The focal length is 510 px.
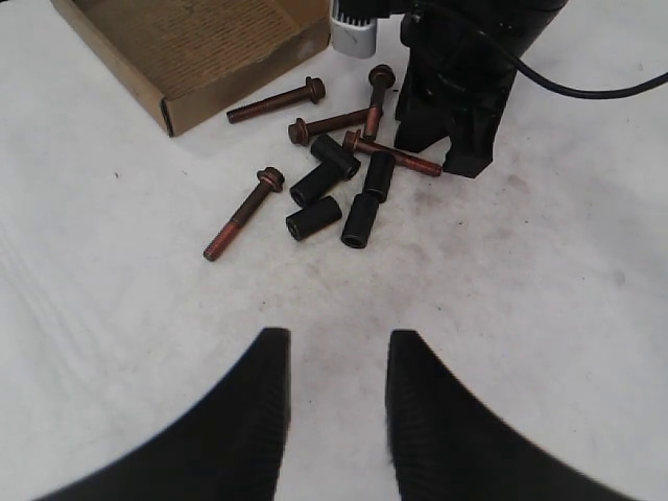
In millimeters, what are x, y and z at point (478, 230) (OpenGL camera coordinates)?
(100, -1, -359)

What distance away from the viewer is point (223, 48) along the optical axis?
1.295 feet

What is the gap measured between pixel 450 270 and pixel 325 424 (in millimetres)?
127

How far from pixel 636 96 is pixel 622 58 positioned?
4.1cm

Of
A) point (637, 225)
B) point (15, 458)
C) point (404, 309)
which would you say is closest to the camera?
point (15, 458)

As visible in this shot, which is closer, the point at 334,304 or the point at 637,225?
the point at 334,304

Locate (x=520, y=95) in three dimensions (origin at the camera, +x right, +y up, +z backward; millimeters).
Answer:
(149, 107, -417)

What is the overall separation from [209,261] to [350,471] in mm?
147

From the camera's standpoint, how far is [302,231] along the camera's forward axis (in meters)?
0.326

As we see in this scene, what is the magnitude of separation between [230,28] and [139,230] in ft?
0.590

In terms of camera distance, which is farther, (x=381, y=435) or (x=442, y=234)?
(x=442, y=234)

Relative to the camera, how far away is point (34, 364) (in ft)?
0.938

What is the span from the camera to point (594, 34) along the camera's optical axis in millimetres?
459

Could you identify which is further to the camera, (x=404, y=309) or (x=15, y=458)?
(x=404, y=309)

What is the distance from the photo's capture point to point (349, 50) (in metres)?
0.280

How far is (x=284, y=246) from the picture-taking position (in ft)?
1.098

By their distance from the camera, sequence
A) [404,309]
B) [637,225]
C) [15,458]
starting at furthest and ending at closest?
[637,225]
[404,309]
[15,458]

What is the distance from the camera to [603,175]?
0.393m

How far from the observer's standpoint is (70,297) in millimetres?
303

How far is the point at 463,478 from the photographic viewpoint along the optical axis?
6.4 cm

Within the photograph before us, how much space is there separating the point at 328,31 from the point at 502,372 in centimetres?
27.1

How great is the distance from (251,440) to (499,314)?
289 mm

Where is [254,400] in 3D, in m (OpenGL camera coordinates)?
(-0.013, -0.028, -0.083)
